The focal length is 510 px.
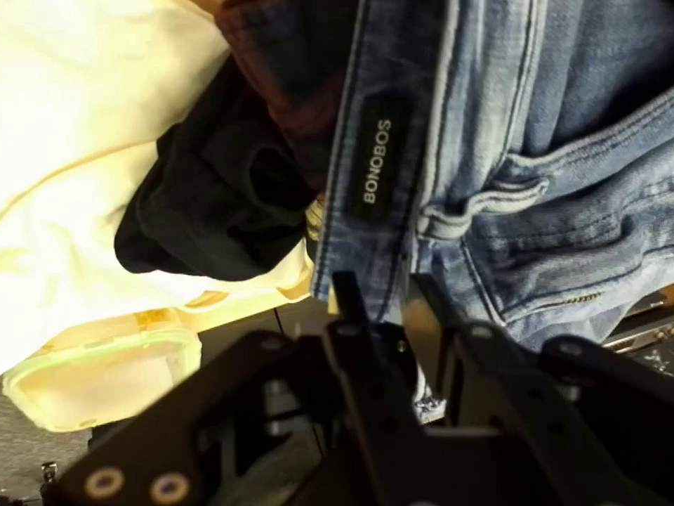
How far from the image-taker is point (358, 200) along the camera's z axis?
18.8 cm

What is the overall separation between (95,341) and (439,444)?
0.366 metres

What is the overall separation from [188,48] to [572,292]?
0.697ft

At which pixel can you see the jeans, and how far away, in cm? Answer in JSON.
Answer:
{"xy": [392, 253], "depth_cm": 19.5}

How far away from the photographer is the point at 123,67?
9.79 inches

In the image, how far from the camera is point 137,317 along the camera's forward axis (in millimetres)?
409

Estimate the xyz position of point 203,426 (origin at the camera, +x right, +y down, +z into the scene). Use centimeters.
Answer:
(-2.4, 3.1, 9.0)

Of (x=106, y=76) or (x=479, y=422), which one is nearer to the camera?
(x=479, y=422)

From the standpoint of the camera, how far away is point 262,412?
11.4cm

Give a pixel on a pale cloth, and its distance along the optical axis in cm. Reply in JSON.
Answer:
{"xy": [56, 105], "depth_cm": 25.1}

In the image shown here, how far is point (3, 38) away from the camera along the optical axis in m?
0.214

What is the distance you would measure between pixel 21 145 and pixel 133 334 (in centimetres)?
18.3

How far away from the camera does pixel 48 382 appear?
41.3 cm

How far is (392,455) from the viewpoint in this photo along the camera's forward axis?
0.079 metres

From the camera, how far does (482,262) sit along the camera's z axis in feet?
0.741

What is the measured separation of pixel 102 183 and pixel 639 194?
0.917ft

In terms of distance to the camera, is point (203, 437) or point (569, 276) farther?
point (569, 276)

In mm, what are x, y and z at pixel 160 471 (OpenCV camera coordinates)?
(-28, 35, 80)

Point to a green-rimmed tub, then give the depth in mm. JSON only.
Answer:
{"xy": [104, 379], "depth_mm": 433}

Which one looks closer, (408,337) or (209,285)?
(408,337)

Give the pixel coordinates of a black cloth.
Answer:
(210, 211)
